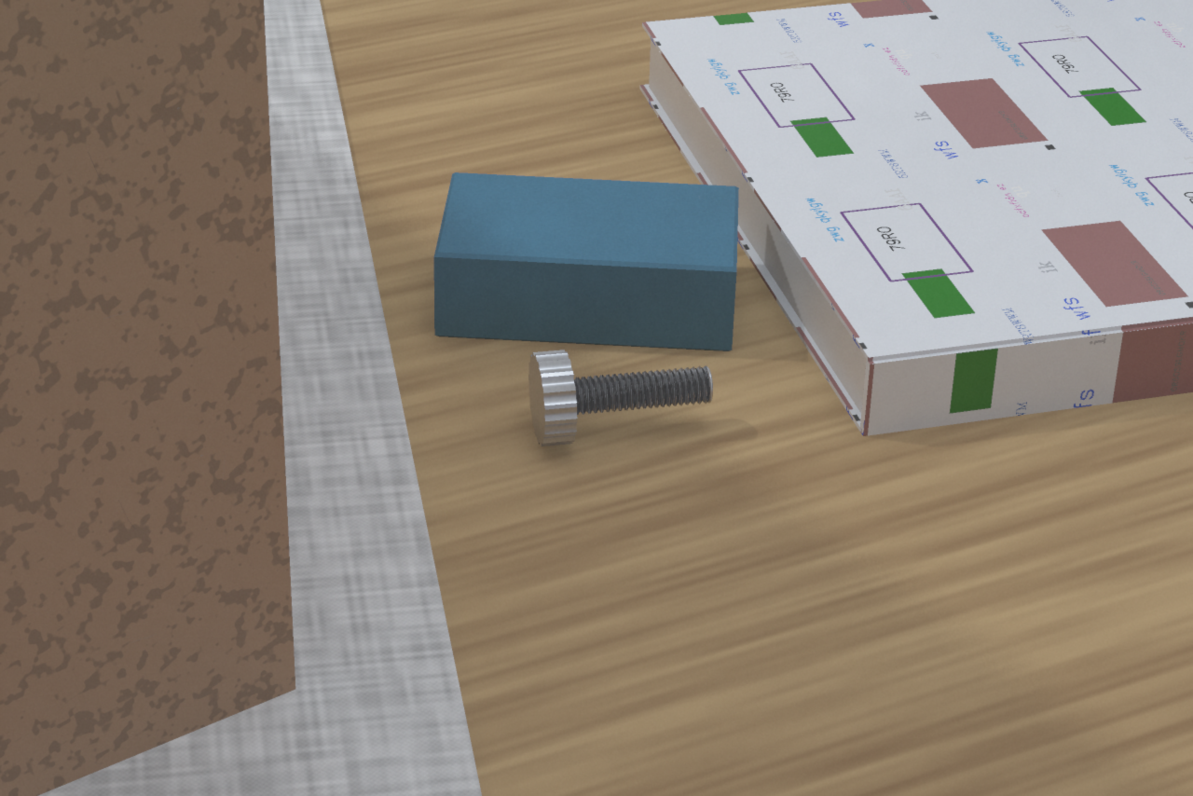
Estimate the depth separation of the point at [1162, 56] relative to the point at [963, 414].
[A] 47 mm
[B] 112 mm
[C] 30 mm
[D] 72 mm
B
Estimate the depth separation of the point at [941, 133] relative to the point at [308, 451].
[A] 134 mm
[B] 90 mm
B
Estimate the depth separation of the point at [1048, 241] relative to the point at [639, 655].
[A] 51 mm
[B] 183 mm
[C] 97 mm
C
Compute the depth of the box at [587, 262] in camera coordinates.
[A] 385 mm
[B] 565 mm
B
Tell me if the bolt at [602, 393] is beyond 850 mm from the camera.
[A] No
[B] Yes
A
